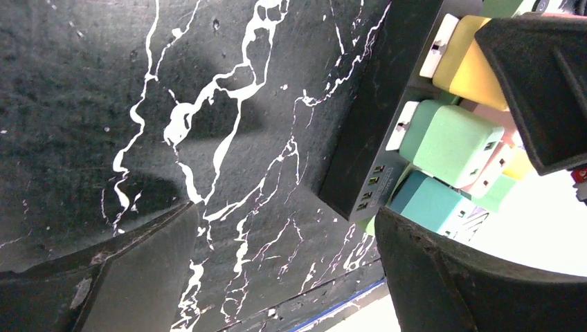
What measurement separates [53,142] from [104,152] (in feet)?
0.06

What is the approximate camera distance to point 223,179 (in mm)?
166

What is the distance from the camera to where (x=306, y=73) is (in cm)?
16.2

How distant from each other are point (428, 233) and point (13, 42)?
5.59 inches

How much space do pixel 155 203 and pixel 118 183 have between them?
22 millimetres

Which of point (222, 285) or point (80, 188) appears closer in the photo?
point (80, 188)

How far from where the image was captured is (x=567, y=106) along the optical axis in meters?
0.13

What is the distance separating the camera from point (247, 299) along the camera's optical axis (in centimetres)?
25.3

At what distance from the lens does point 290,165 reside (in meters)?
0.20

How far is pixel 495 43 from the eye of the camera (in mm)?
146

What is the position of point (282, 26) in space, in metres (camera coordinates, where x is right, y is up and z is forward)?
(-0.002, 0.066, 0.139)

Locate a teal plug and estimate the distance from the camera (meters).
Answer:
(429,204), 0.228 meters

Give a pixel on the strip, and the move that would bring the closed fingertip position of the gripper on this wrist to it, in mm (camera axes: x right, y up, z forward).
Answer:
(374, 138), offset (56, 37, 37)

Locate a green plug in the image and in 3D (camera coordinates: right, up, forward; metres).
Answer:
(450, 142), at (0.093, 0.015, 0.171)

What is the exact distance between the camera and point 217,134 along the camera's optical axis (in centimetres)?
14.9

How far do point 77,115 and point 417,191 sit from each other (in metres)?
0.23

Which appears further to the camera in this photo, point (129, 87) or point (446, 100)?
point (446, 100)

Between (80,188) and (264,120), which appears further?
(264,120)

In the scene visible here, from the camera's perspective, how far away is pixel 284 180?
19.9cm

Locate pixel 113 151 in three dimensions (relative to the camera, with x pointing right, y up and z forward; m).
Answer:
(-0.072, 0.007, 0.122)
